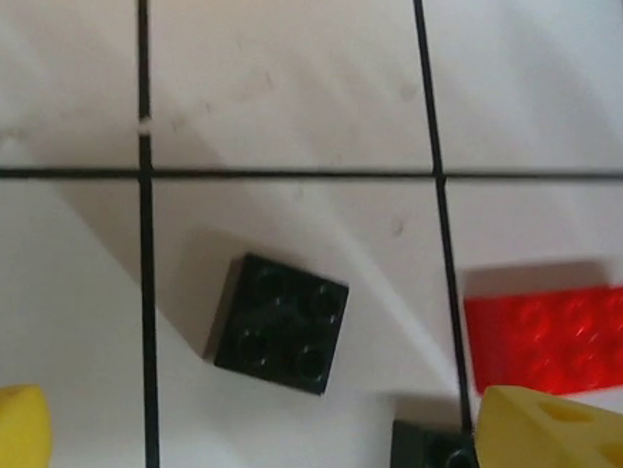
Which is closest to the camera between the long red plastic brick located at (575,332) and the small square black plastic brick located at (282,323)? The small square black plastic brick is closest.
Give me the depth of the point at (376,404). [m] Around 0.179 metres.
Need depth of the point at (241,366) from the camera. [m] I'd say 0.146 metres.
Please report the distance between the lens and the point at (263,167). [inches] About 7.0 inches.
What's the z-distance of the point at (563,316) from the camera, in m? About 0.181 metres from the camera.
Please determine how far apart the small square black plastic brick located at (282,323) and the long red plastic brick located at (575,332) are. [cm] Approximately 9.4 centimetres.
